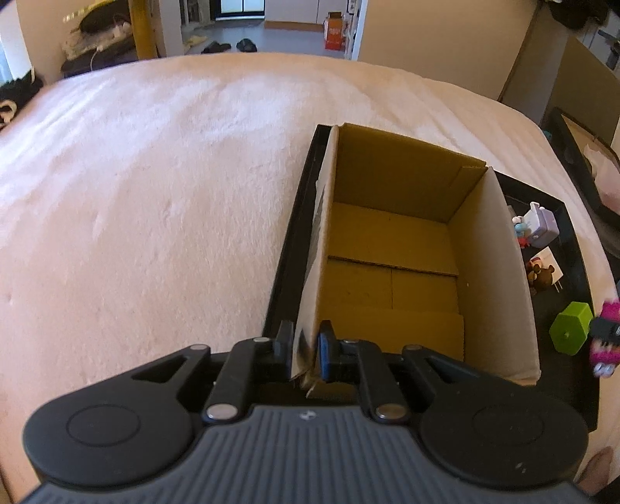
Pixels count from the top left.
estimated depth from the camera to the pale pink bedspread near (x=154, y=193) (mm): 312
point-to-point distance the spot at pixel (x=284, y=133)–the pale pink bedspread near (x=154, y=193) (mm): 197
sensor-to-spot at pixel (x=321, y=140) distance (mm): 346
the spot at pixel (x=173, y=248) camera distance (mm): 273
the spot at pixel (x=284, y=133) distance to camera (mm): 385
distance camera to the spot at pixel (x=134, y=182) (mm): 322
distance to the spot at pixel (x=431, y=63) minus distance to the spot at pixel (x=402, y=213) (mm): 974
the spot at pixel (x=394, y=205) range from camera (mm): 282
